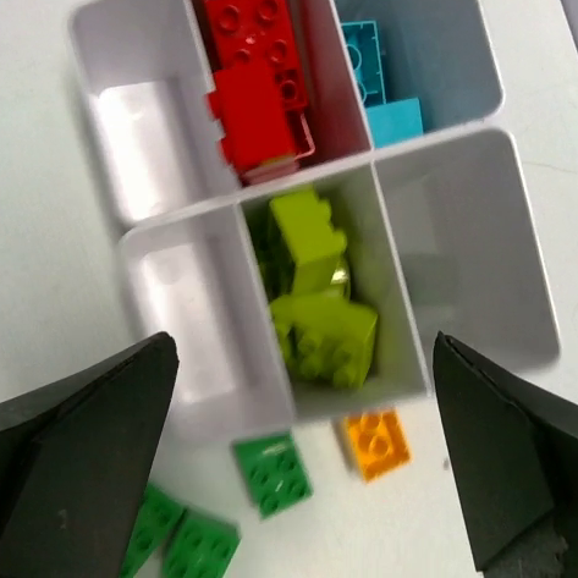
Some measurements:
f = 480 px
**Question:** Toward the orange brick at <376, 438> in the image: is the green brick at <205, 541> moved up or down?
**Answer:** Up.

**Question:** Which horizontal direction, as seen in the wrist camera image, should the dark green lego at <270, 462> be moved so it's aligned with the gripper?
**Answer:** Right.

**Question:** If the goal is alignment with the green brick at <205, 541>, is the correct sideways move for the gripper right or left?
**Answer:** Left.

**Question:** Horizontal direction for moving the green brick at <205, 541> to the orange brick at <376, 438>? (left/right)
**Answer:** Right.

